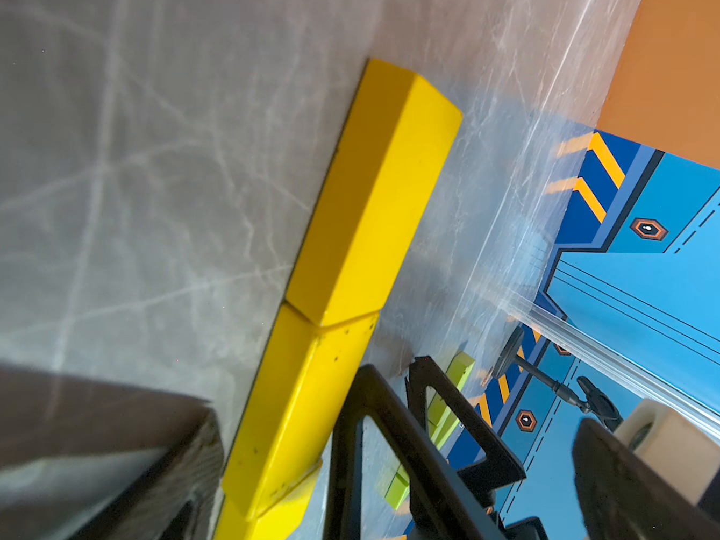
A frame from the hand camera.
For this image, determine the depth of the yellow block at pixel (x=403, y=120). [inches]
~3.1 inches
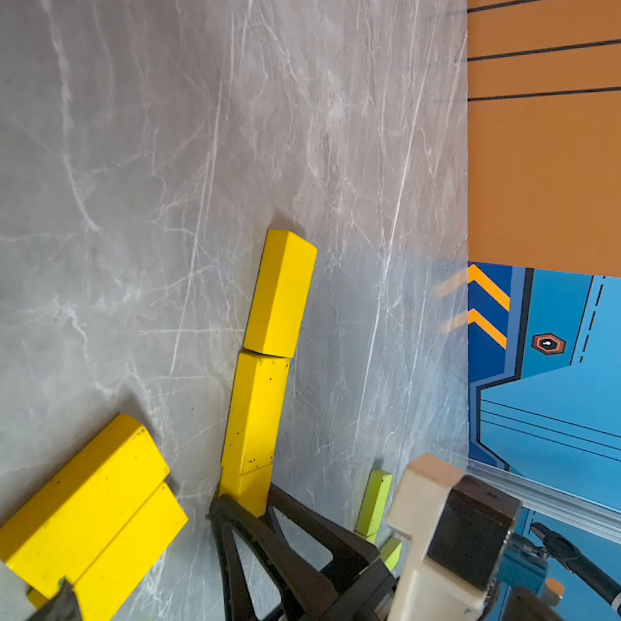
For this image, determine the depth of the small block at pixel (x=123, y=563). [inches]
~6.9 inches
